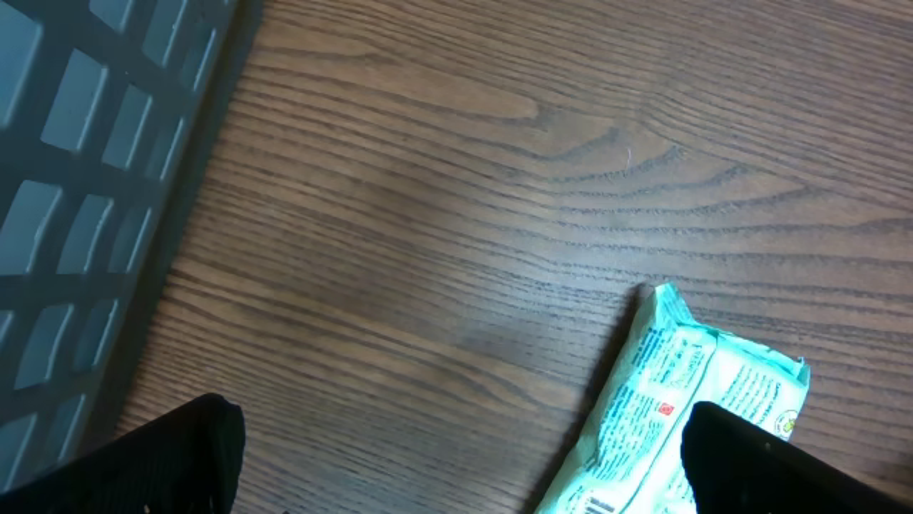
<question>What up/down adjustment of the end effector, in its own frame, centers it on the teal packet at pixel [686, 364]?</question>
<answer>4.6 cm down.</answer>
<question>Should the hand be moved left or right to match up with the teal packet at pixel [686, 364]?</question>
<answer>Right.</answer>
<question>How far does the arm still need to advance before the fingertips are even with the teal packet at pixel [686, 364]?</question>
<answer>7.6 cm.</answer>
